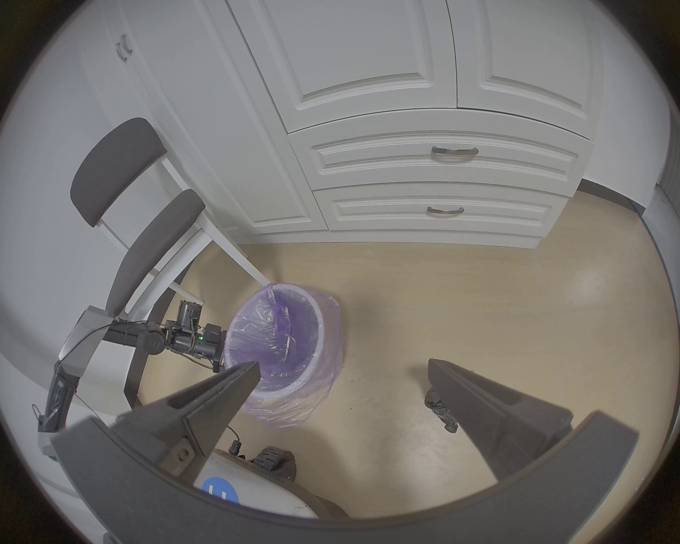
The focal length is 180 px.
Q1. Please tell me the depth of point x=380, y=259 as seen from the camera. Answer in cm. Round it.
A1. 65 centimeters

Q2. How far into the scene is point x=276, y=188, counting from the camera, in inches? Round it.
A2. 22 inches

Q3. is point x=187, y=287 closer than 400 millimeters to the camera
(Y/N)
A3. N

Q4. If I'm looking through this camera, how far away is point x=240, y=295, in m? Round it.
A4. 0.74 meters

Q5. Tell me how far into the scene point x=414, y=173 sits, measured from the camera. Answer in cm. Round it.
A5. 42 centimeters

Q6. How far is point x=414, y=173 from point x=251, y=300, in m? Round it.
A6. 0.50 meters

